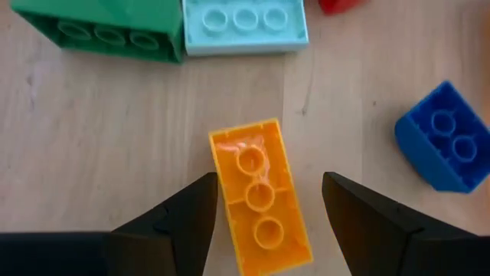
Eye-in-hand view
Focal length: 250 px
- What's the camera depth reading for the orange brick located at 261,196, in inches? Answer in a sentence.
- The depth at the orange brick located at 261,196 is 4.1 in.
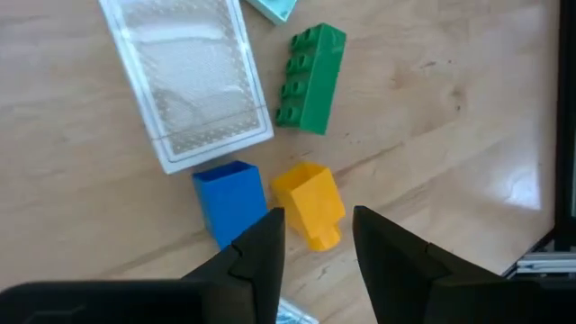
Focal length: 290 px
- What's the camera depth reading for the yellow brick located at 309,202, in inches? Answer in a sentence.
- The depth at the yellow brick located at 309,202 is 7.1 in.
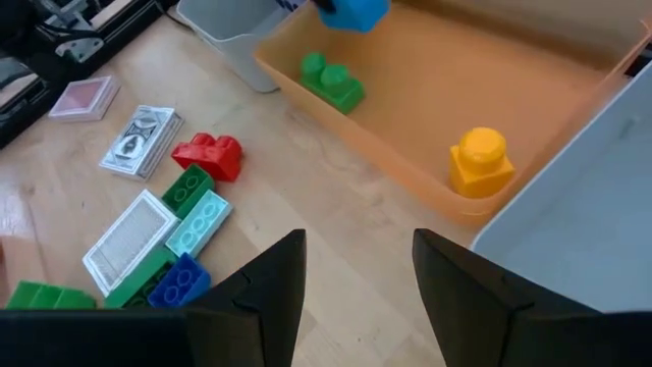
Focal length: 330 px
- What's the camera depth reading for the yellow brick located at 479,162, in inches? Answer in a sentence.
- The depth at the yellow brick located at 479,162 is 7.9 in.
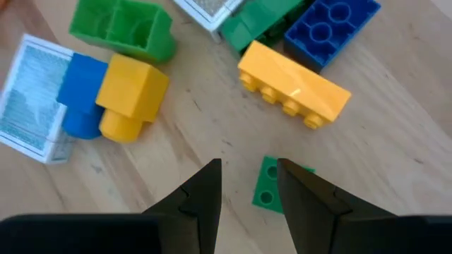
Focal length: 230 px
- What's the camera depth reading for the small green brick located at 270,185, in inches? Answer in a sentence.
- The depth at the small green brick located at 270,185 is 5.4 in.
